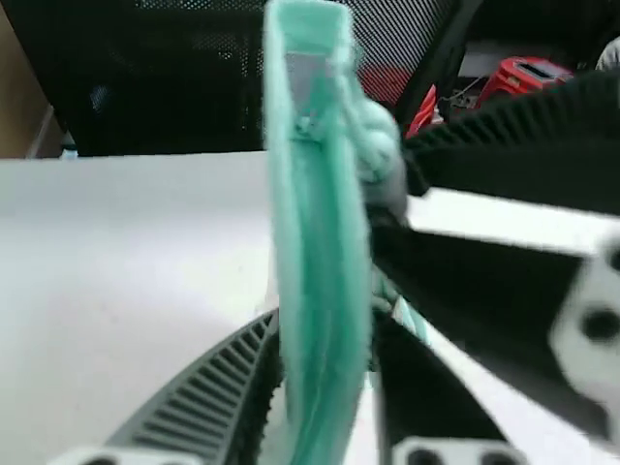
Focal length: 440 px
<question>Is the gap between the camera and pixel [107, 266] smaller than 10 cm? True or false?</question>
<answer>False</answer>
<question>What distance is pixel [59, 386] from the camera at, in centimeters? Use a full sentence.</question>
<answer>Pixel [59, 386] lies at roughly 26.4 cm from the camera.</answer>
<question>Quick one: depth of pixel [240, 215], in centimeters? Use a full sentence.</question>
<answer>From the viewpoint of this photo, pixel [240, 215] is 38.8 cm away.</answer>
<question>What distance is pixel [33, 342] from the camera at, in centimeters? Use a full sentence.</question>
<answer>From the viewpoint of this photo, pixel [33, 342] is 28.6 cm away.</answer>
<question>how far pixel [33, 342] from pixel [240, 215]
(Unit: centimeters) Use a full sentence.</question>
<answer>In the real scene, pixel [33, 342] and pixel [240, 215] are separated by 17.9 cm, point to point.</answer>
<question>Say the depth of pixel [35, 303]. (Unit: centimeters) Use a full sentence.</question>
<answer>The camera sees pixel [35, 303] at a depth of 30.8 cm.</answer>
